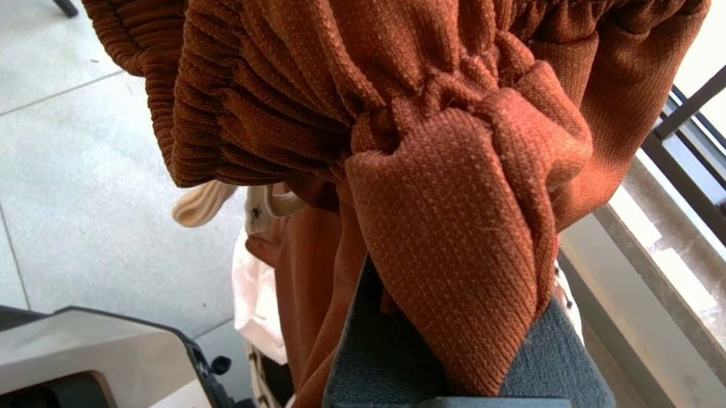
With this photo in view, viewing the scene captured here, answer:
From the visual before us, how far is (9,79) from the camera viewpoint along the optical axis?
44.30 inches

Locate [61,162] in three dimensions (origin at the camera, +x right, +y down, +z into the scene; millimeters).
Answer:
(-630, -87, 1020)

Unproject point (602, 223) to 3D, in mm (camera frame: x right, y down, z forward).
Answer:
(361, 30, 677)

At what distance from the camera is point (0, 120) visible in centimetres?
107.3

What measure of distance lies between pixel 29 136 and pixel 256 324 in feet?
2.808

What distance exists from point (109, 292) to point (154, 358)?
355 mm

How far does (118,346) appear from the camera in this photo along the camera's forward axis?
0.611 m

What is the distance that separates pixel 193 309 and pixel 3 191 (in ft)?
1.610

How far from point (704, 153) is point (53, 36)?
139.7cm

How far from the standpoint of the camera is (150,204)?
0.967m

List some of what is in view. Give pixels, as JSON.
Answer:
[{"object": "garment", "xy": [381, 72]}]

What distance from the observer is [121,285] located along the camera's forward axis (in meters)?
0.898

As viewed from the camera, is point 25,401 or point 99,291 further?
point 99,291

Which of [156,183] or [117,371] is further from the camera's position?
[156,183]

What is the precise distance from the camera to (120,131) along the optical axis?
105.2cm

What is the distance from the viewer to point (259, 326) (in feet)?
1.685

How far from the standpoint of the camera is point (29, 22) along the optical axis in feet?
3.958
